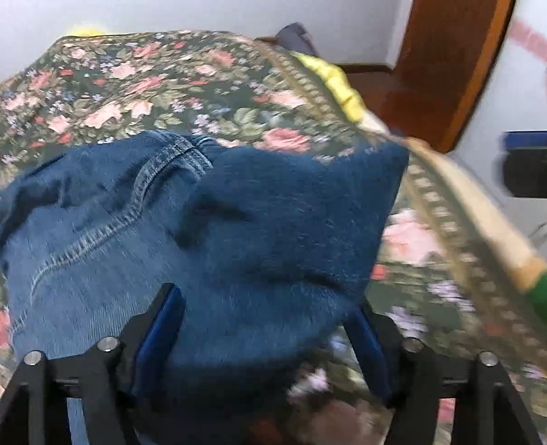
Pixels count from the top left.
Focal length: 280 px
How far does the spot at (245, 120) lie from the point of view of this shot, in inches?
Approximately 12.0 in.
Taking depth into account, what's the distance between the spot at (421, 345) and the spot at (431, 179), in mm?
Approximately 258 mm.
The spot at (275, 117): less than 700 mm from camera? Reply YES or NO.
YES.
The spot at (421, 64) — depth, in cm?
Approximately 162.2 cm.
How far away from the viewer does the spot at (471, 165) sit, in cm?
Approximately 109.4 cm.
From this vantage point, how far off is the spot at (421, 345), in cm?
Approximately 7.3 cm.
